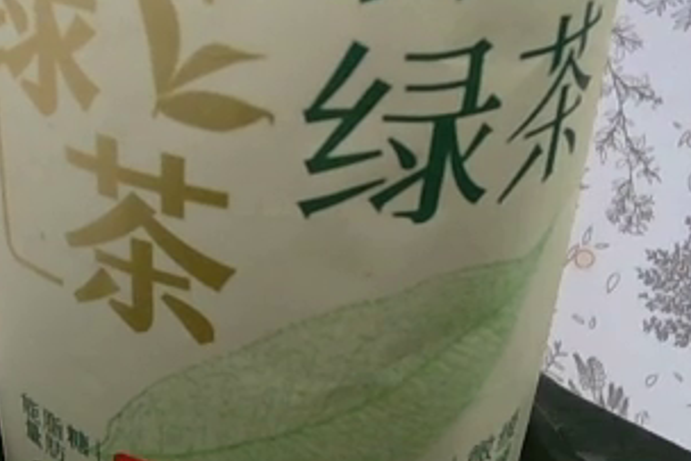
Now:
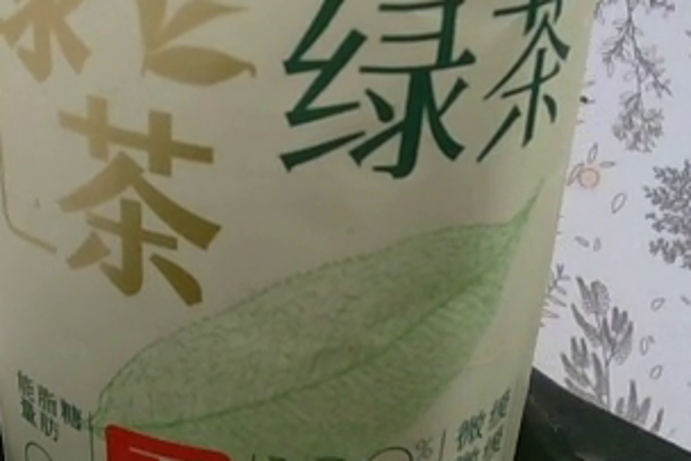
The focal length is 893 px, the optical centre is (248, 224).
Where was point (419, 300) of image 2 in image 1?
moved
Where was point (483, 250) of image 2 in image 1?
moved
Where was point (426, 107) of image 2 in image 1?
moved
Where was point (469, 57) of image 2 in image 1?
moved
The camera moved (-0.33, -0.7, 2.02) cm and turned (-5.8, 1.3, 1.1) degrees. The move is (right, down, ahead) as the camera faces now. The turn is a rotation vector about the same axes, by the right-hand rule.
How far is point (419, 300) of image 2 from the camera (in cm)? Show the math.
Match in image 1: it moved, so can't triangulate
Depth by eye: about 7.5 cm
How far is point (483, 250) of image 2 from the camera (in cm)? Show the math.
Match in image 1: it moved, so can't triangulate
Depth by eye: about 7.7 cm
